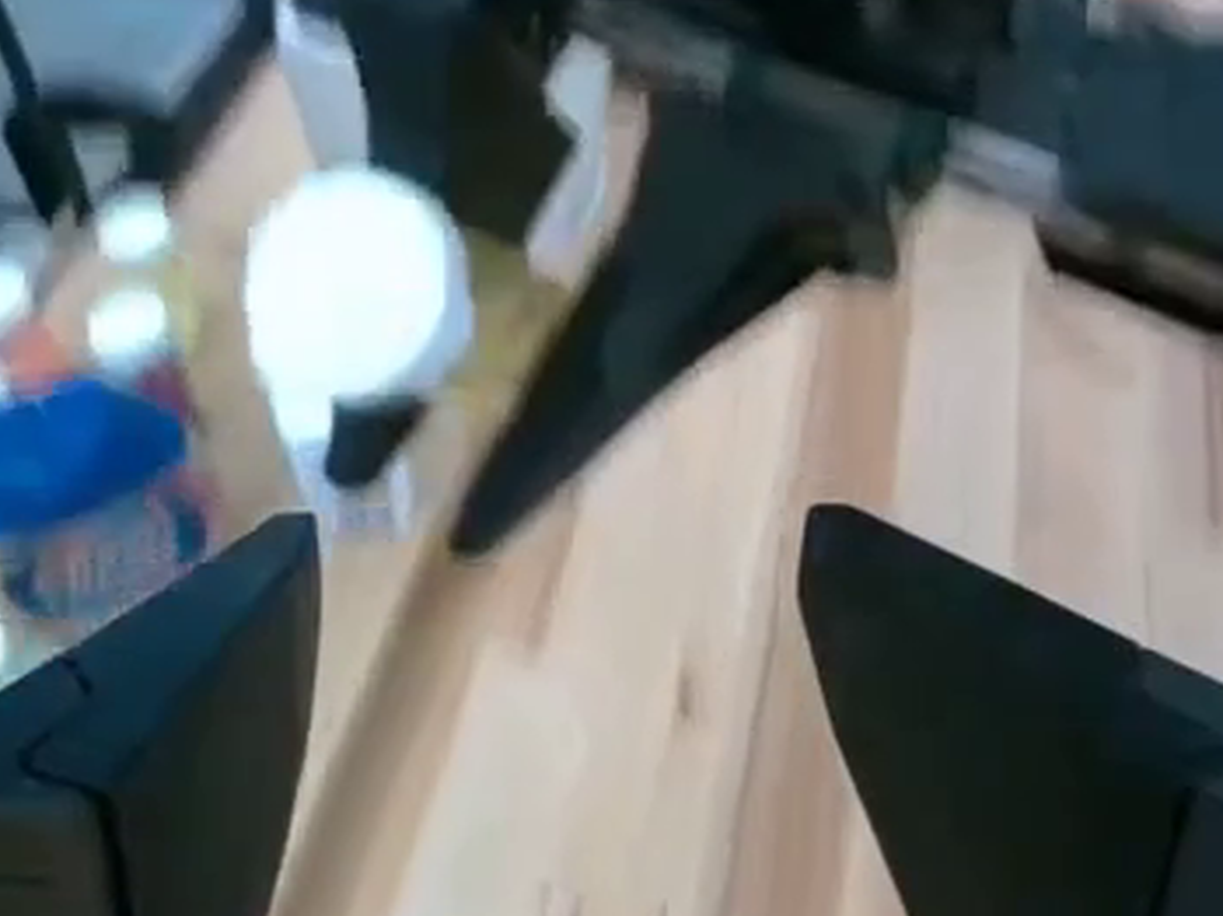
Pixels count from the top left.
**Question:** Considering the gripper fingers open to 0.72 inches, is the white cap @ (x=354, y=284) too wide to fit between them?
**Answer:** Yes

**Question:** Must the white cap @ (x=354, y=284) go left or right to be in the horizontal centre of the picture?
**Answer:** Right

